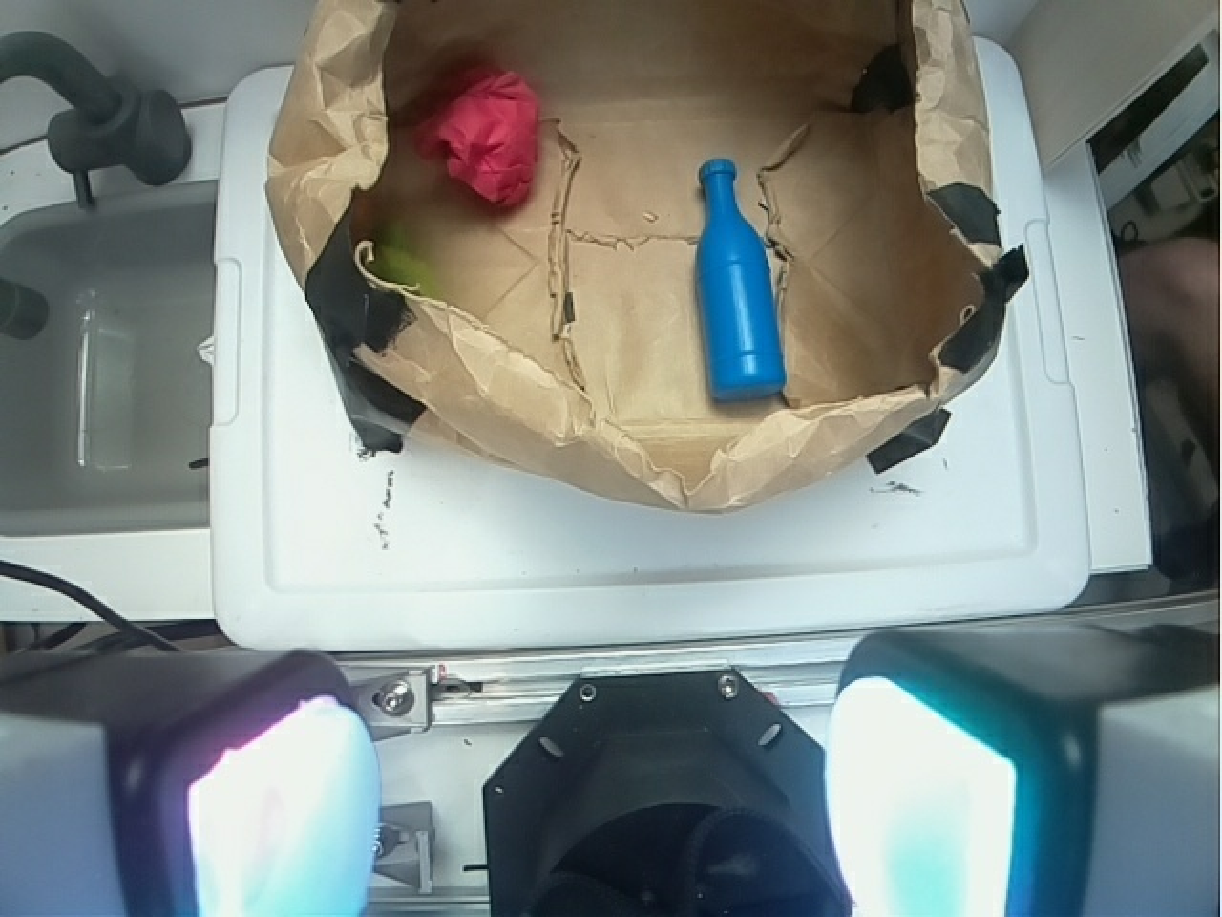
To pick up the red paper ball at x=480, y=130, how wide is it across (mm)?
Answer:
48
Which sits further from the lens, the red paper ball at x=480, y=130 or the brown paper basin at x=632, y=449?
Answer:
red paper ball
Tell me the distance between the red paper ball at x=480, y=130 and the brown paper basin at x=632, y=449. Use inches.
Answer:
6.9
